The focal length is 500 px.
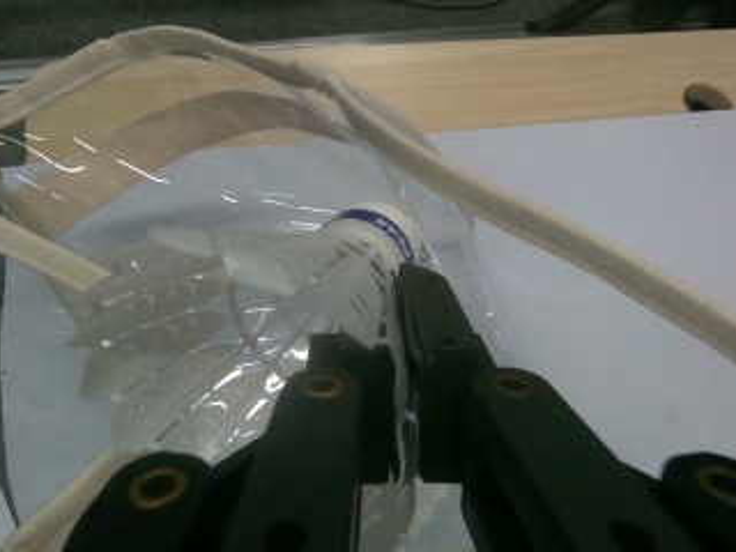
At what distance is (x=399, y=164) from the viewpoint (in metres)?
0.132

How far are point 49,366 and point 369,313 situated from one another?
23.3cm

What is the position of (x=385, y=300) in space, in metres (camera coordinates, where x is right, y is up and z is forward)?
(0.004, -0.005, 0.112)

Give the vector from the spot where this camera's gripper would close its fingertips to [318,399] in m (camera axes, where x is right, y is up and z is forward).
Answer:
(-0.010, -0.010, -0.043)

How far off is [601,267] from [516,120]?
310 millimetres

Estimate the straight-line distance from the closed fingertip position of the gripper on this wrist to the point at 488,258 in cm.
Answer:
23.3

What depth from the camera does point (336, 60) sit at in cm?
38.9

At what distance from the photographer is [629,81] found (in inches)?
17.52

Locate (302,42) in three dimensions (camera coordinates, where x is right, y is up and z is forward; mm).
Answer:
(-161, 568, 1203)

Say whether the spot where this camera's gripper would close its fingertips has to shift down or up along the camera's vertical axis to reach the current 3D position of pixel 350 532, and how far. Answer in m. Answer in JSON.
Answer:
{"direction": "down", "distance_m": 0.018}

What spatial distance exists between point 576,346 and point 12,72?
1221 millimetres

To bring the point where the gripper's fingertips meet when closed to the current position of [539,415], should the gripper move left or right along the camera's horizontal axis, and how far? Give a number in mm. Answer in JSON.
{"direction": "right", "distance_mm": 19}

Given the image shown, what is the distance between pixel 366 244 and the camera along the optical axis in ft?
0.449

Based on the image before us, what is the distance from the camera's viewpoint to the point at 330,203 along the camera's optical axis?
327mm

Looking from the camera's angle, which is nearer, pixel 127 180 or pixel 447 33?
pixel 127 180

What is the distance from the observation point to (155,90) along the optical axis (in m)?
0.322

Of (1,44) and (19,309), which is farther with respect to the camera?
(1,44)

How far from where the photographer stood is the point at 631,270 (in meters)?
0.122

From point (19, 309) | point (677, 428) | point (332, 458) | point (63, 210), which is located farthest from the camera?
point (677, 428)

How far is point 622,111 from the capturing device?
0.432 m

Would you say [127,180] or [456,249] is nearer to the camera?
[127,180]

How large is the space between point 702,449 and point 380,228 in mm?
288

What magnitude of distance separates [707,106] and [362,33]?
0.972 metres

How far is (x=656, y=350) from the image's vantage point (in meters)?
0.333

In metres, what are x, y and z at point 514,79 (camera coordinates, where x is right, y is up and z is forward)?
(0.120, 0.163, 0.419)

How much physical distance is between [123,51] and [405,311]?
0.560 feet

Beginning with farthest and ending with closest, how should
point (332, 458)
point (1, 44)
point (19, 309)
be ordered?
point (1, 44) > point (19, 309) > point (332, 458)
